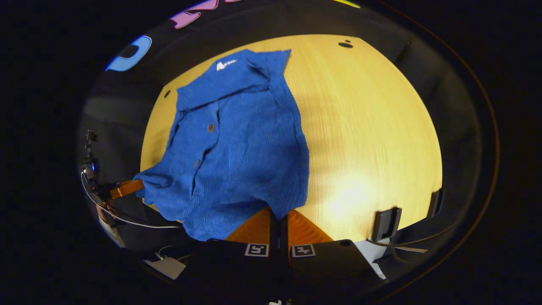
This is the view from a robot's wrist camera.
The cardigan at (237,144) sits 28 cm from the camera.
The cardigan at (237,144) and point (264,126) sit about 7 cm from each other.
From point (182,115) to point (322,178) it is 47 cm.
